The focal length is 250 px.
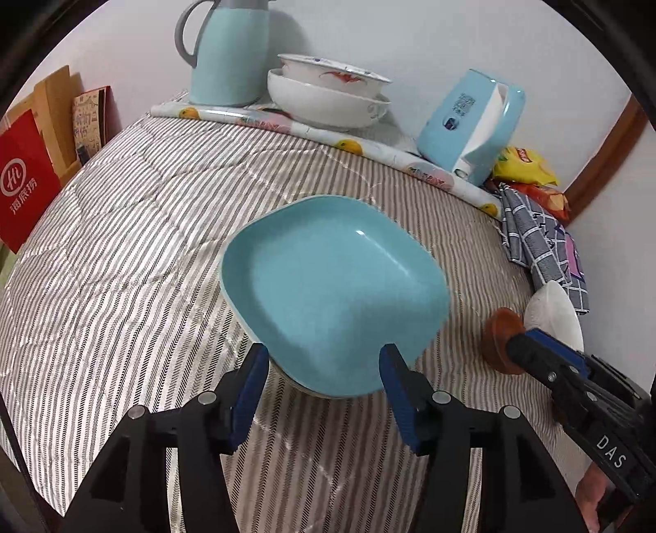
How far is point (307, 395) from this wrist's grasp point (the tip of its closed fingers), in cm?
4.8

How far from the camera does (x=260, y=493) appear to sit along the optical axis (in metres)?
0.116

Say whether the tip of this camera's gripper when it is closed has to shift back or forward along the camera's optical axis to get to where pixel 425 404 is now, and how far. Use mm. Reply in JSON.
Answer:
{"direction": "back", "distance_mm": 57}

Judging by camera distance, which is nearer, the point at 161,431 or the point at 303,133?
the point at 161,431

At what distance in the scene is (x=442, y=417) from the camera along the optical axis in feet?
0.216

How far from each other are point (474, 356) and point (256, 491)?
219 millimetres

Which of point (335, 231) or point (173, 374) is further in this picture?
point (335, 231)

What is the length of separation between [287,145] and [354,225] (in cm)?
17.4

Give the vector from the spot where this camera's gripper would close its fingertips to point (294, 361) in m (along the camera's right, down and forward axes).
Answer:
(-0.018, 0.012, 0.020)

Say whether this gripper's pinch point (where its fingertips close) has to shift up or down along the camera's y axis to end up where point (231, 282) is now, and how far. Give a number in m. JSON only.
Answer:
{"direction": "up", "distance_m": 0.037}

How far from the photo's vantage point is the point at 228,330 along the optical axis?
0.166 m

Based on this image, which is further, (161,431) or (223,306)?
(223,306)

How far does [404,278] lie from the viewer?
0.641 feet

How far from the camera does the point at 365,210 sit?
0.667 feet

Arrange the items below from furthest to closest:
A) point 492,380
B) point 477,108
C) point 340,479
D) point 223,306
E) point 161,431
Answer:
point 477,108, point 492,380, point 223,306, point 340,479, point 161,431

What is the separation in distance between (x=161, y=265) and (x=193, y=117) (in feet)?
0.859

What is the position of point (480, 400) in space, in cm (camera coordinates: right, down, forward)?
(14.6, 10.8, 18.5)

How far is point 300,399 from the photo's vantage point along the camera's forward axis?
154mm

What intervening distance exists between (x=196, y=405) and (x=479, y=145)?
404 mm

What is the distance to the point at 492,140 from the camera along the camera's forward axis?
239 mm

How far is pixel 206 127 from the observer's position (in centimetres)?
28.0

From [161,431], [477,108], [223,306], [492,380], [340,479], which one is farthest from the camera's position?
[477,108]

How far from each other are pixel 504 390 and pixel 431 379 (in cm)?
10.4

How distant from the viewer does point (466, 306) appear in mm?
235

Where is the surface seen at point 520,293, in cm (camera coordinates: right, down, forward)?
(28.0, 1.2, 27.8)

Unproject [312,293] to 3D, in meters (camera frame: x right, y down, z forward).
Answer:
(-0.009, 0.006, 0.181)

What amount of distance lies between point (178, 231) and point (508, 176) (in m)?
0.541
